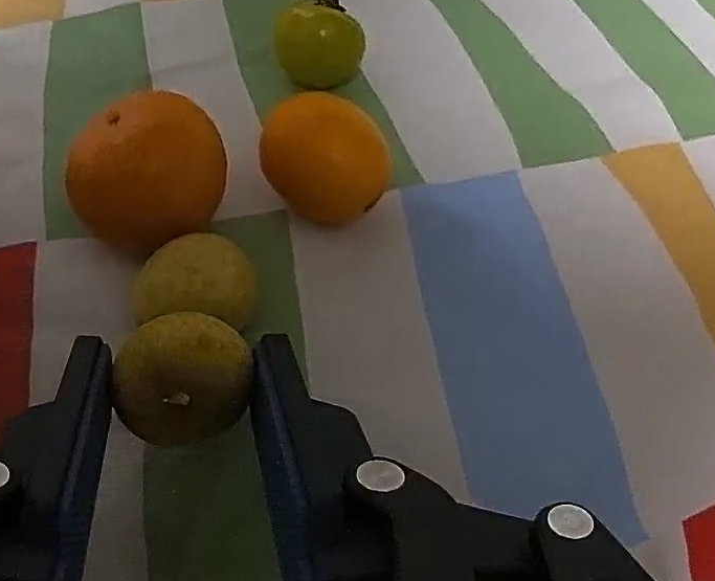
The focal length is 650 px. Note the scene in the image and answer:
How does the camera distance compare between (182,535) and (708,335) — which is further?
(708,335)

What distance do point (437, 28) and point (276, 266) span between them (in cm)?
12.1

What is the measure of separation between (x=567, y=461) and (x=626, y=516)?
0.068 feet

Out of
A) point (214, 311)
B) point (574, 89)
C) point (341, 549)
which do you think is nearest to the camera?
point (341, 549)

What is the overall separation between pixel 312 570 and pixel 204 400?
0.046 meters

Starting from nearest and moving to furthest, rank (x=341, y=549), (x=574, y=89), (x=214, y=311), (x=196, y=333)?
(x=341, y=549)
(x=196, y=333)
(x=214, y=311)
(x=574, y=89)

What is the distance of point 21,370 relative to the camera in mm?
141

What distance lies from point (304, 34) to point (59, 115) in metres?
0.085

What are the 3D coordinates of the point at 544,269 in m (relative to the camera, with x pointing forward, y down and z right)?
(0.171, -0.004, 0.051)

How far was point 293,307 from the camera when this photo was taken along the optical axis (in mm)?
159

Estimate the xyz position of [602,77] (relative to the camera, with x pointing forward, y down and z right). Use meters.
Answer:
(0.219, -0.072, 0.095)

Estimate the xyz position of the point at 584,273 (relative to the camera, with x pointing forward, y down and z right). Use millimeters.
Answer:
(171, -2, 63)

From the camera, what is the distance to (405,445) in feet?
0.467

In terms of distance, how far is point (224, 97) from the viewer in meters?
0.198

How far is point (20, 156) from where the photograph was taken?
7.02 inches

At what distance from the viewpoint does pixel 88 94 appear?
0.196 m

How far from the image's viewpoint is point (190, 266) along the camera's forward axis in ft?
0.444

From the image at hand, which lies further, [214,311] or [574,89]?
[574,89]

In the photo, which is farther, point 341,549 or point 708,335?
point 708,335

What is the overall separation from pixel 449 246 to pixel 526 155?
0.045m

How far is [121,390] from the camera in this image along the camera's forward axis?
0.360 feet

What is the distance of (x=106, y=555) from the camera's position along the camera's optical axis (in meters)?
0.121
